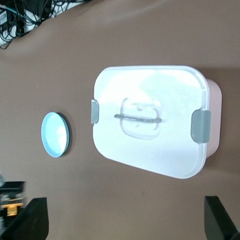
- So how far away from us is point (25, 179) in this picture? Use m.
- approximately 1.365 m
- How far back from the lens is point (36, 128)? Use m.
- approximately 1.257 m
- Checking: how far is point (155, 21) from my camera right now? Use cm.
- approximately 75.3 cm
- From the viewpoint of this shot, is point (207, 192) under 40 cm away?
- no
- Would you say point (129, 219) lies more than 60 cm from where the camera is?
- yes
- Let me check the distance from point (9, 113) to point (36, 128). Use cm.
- approximately 26.9 cm
